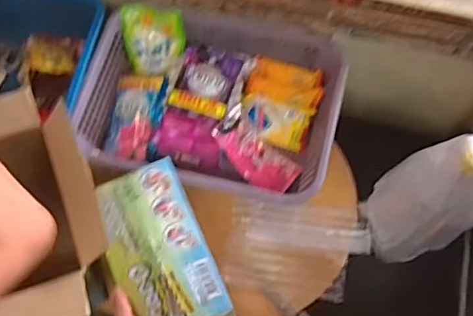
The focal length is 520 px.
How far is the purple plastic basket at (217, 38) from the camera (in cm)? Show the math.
Endpoints: (85, 76), (336, 124)
Real size ≈ 36.2 cm
Apparent size = √((336 - 85)² + (124 - 76)²) = 256 px
Distance = focal length · real size / apparent size = 520 · 36.2 / 256 = 73.5 cm
